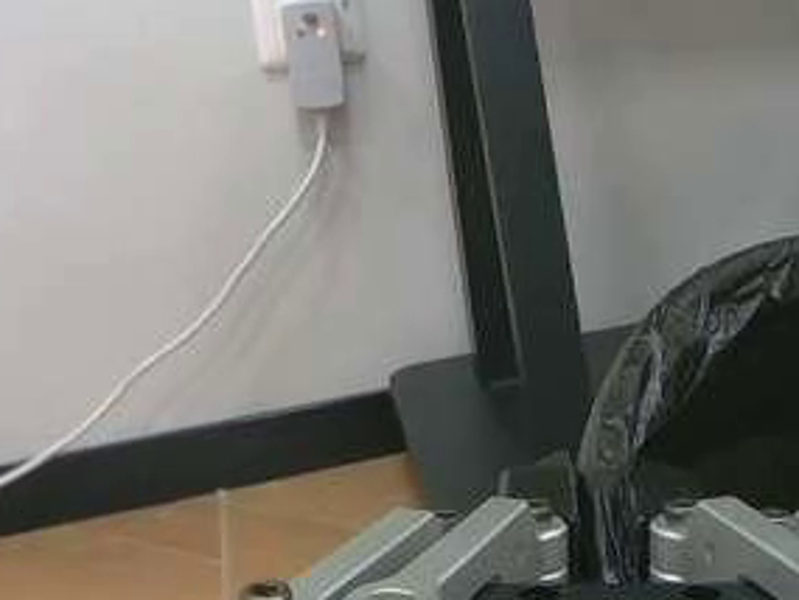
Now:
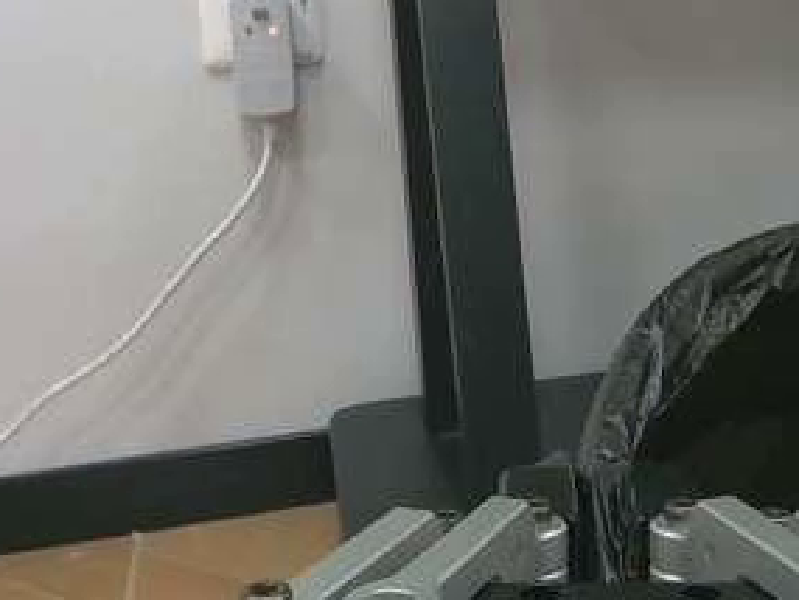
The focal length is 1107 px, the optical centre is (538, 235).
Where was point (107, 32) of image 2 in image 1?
[174, 41]
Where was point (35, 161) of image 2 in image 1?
[116, 161]
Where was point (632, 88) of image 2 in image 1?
[644, 65]
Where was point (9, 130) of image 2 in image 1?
[92, 134]
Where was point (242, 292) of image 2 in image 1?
[305, 269]
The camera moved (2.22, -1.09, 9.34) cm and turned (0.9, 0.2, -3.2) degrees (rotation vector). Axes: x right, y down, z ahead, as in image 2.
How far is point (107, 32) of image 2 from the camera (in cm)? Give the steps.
Same point in image 1: (174, 41)
Lens distortion: small
Corrected for the turn = (174, 41) rotated by (-0.9, -0.2, 3.2) degrees = (182, 39)
Parallax in x = 182 - 107 = 75 px
Pixels from centre = 182 - 538 = -356 px
Depth = (focal length * move right - pixels from centre * move ahead) / parallax = (1107 * 2.22 - (-356) * 9.34) / 75 = (2457.54 - (-3325.04)) / 75 = 5782.58 / 75 = 77.1 cm
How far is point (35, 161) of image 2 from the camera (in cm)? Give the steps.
Same point in image 1: (116, 161)
Lens distortion: small
Corrected for the turn = (116, 161) rotated by (-0.9, -0.2, 3.2) degrees = (116, 155)
Parallax in x = 116 - 35 = 81 px
Pixels from centre = 116 - 538 = -422 px
Depth = (focal length * move right - pixels from centre * move ahead) / parallax = (1107 * 2.22 - (-422) * 9.34) / 81 = (2457.54 - (-3941.48)) / 81 = 6399.02 / 81 = 79.0 cm
